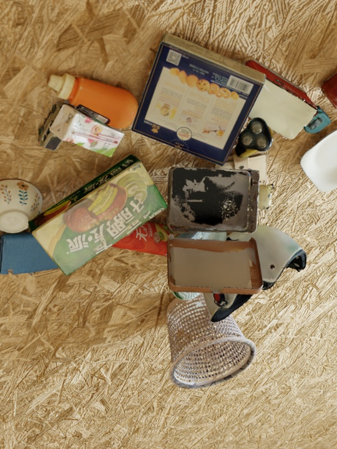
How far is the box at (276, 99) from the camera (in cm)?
105.4
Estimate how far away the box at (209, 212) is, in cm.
111.3
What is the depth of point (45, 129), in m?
0.965
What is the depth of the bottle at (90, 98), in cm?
94.6
